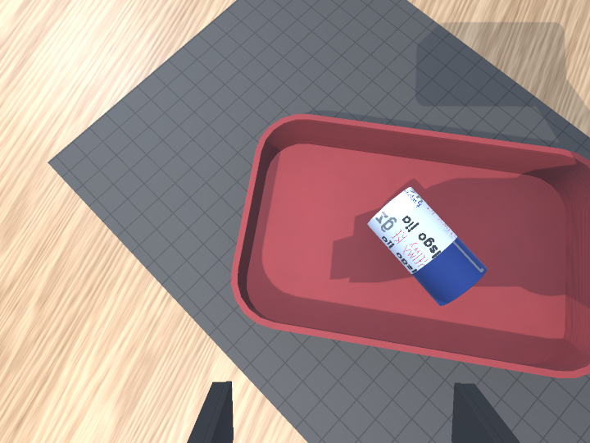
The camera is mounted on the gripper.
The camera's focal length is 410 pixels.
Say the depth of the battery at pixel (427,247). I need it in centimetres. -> 21.5 centimetres or so.
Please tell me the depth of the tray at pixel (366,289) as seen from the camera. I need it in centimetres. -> 24.2 centimetres.
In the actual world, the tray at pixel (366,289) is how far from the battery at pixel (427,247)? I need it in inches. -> Best guess: 1.9 inches.
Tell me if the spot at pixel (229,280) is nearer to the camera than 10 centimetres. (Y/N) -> N
